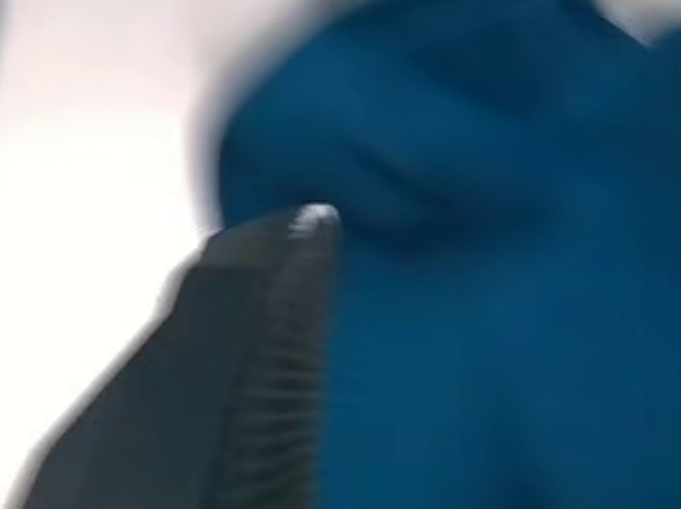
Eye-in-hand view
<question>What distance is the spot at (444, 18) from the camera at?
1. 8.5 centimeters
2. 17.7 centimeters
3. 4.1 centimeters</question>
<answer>2. 17.7 centimeters</answer>
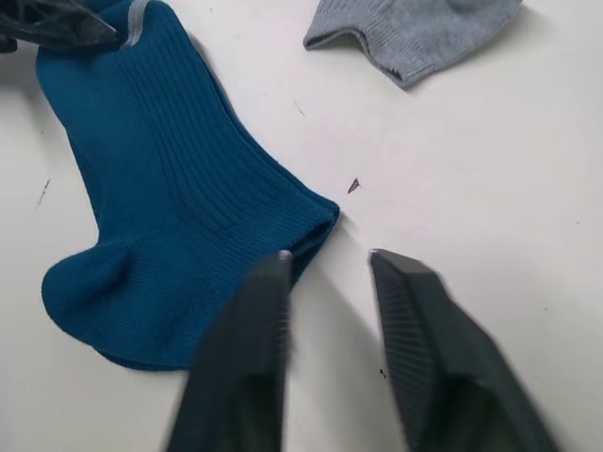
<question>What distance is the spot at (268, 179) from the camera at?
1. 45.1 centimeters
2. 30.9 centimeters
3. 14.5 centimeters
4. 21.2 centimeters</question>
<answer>3. 14.5 centimeters</answer>
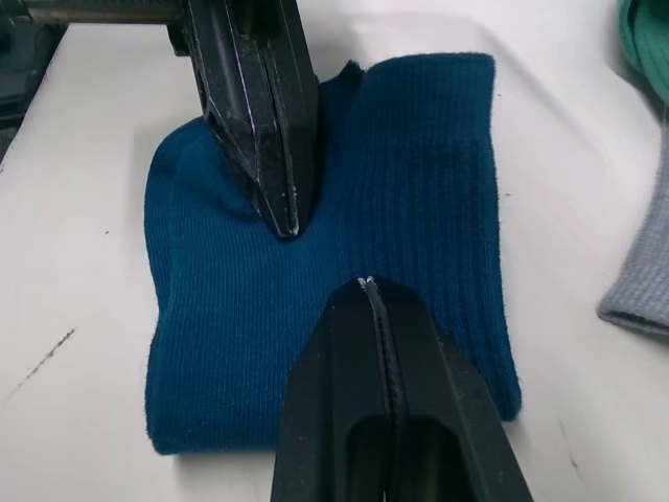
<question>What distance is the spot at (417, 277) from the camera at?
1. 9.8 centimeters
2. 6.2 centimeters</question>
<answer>1. 9.8 centimeters</answer>
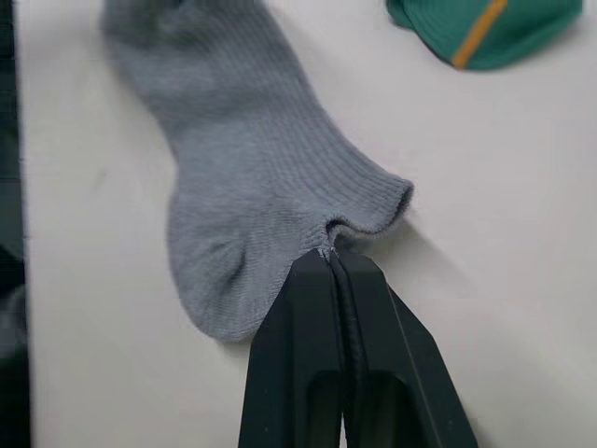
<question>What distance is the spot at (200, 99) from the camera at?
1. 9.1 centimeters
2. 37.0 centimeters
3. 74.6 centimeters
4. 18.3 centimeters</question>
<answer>4. 18.3 centimeters</answer>
